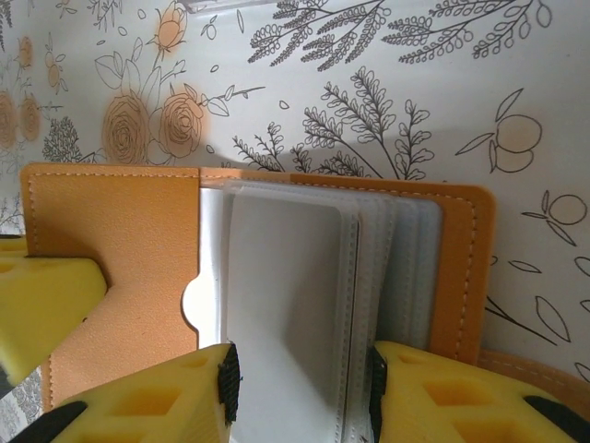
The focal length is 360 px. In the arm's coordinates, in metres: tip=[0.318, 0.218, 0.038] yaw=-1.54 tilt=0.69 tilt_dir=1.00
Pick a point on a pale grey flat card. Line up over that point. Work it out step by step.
Pale grey flat card: pixel (287, 295)
Spot straight below the gripper: (302, 358)
Offset right in the image ~ -0.006 m
Offset up in the image ~ 0.015 m
Image right, in the arm's axes = (cos(yaw), sin(yaw)) = (cos(-1.54), sin(-1.54)) = (0.031, -1.000)
Image up, in the arm's axes = (-sin(yaw), cos(yaw)) = (1.000, 0.031)
Move = offset right * image right + offset up * image up = -0.006 * (0.031, -1.000) + 0.015 * (1.000, 0.031) = (0.015, 0.006) m
Goal = tip + move = (0.318, 0.218) + (0.015, 0.006) = (0.333, 0.224) m
Distance to move = sqrt(0.015**2 + 0.006**2) = 0.016 m
Lined up before the move (within 0.02 m)? 0.016 < 0.02, so yes
